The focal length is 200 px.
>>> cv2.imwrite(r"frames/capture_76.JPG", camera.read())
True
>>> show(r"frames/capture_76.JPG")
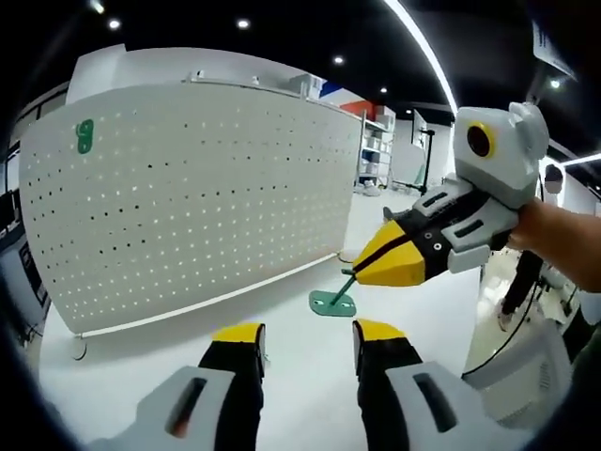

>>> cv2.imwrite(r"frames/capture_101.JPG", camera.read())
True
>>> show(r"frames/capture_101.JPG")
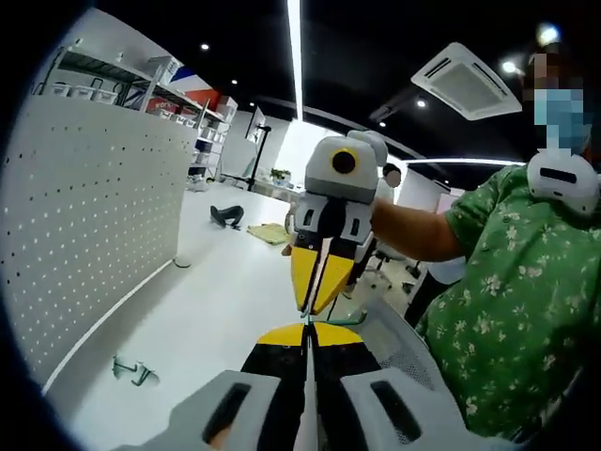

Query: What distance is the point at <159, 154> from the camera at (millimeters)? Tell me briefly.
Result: Approximately 299 mm.
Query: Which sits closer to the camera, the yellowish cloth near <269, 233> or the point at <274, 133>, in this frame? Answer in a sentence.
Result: That's the yellowish cloth near <269, 233>.
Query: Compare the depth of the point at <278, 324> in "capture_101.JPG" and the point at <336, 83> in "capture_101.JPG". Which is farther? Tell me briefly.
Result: Looks like the point at <336, 83> in "capture_101.JPG".
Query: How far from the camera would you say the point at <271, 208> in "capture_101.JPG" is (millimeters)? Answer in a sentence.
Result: It's roughly 1525 mm from the lens.
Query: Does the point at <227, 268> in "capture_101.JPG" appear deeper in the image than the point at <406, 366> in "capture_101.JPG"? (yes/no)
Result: Yes.
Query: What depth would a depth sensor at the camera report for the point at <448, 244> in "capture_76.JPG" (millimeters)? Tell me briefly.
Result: Roughly 103 mm from the viewpoint.
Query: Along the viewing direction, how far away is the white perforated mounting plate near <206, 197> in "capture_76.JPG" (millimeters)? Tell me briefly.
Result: Maybe 267 mm.
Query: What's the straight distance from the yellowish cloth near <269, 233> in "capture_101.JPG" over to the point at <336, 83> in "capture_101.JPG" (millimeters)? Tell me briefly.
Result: approx 3428 mm
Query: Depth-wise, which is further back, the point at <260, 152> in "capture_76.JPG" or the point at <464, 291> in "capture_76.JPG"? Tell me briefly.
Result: The point at <464, 291> in "capture_76.JPG", by depth.
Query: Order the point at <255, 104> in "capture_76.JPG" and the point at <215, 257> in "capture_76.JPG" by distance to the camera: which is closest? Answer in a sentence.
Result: The point at <255, 104> in "capture_76.JPG" sits closer.
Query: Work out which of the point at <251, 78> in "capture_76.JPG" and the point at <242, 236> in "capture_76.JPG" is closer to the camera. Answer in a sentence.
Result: The point at <242, 236> in "capture_76.JPG" sits closer.
